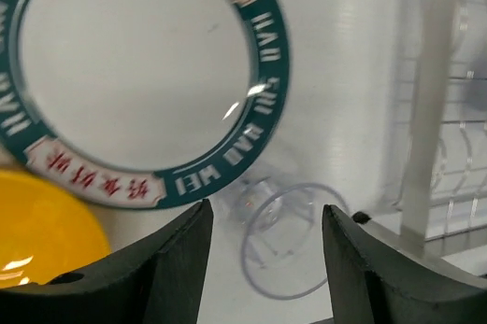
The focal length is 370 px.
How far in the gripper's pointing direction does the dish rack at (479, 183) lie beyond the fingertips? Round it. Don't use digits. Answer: twenty centimetres
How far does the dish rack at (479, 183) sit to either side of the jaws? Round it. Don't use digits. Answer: twenty-five centimetres right
